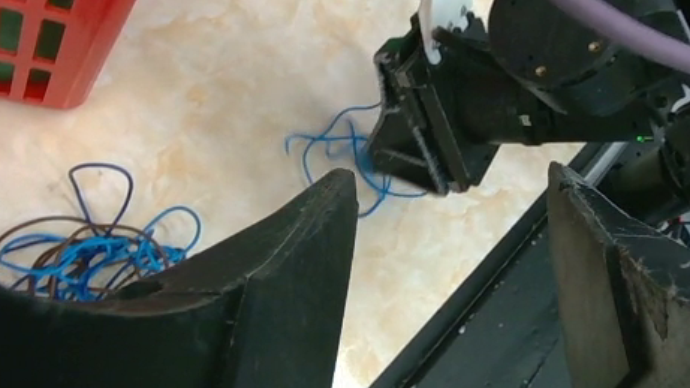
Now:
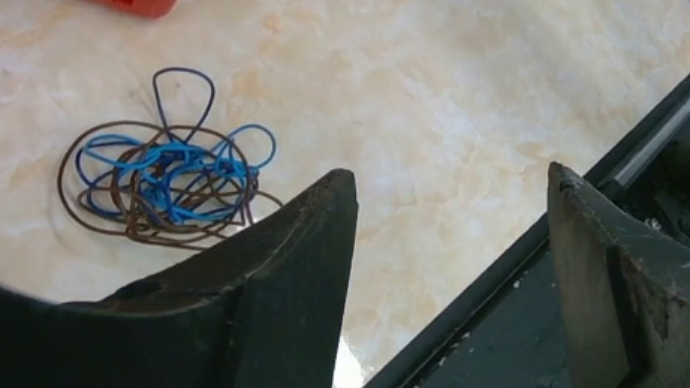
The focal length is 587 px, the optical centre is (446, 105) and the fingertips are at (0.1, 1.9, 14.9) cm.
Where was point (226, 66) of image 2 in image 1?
[150, 146]
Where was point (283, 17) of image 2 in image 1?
[208, 87]
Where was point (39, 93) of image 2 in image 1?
out of view
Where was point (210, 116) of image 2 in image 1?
[131, 205]
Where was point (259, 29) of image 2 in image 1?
[183, 103]
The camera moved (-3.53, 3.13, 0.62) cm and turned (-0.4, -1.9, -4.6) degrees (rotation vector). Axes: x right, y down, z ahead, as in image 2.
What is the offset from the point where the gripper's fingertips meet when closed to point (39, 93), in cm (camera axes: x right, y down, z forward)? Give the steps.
Same point in image 1: out of view, so can't triangulate
Depth ≈ 28.1 cm
Right of the camera ≈ -19.8 cm
Down from the camera ≈ -0.6 cm
Offset = (right, down, depth) - fingertips = (-19.8, -0.6, 28.1) - (0.1, 1.9, 14.9) = (-19.9, -2.5, 13.2) cm
Between the fingers? no
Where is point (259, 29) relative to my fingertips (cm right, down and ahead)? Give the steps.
Same point in image 1: (183, 103)
Lens distortion: small
With the camera's turn undone = (183, 103) rotated by (0.4, 1.9, 4.6) degrees = (207, 79)
Shift in x = 207 - 259 = -52 px
Pixels from centre = 207 - 446 = -239 px
Depth = (focal length * move right - pixels from centre * move ahead) / shift = (587 * (-3.53) - (-239) * 0.62) / (-52) = (-2072.11 - (-148.18)) / (-52) = -1923.93 / (-52) = 37.0 cm
Right of the camera = (x - centre x) * depth / focal length = (259 - 446) * 37.0 / 587 = -11.8 cm
Down from the camera = (y - centre y) * depth / focal length = (29 - 105) * 37.0 / 587 = -4.8 cm
Offset = (right, down, depth) - fingertips = (-11.8, -4.8, 37.0) - (0.1, 1.9, 14.9) = (-11.9, -6.7, 22.1) cm
Between the fingers? no
